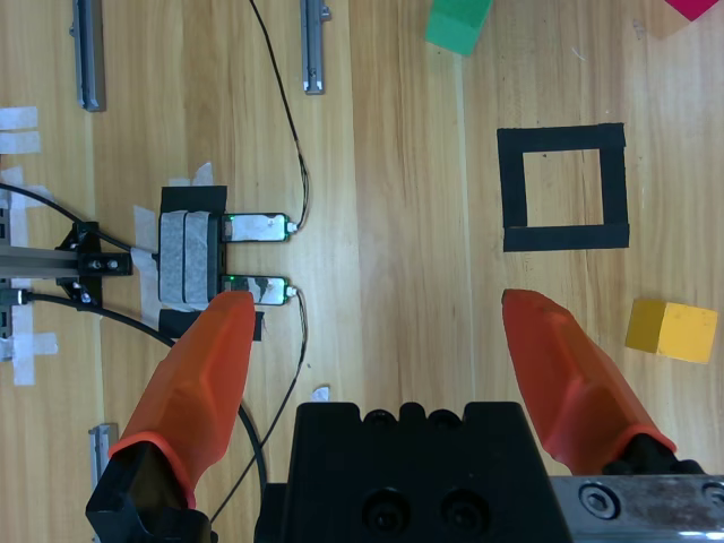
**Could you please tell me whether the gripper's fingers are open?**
Yes, the two fingers are spread apart.

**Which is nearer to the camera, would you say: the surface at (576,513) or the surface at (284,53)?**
surface at (576,513)

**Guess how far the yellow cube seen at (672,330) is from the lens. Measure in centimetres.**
32.3

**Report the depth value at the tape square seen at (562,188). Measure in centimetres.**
36.3

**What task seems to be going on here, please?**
Possibly sorting or placing coloured blocks

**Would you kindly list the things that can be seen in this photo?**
There are orange gripper fingers, a yellow cube, a green block, part of a red or pink object, a black square outline, black cables, metal rails, pale tape and small electronic devices on a wooden surface.

